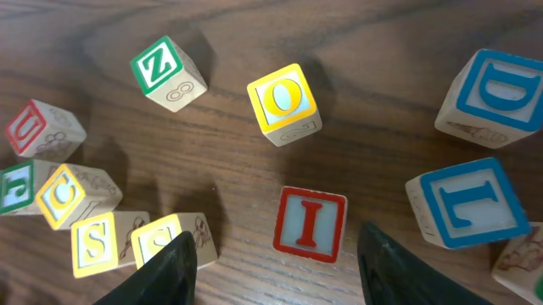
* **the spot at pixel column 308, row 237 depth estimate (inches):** 4.7
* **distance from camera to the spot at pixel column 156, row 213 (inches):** 7.0
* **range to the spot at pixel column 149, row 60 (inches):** 6.6
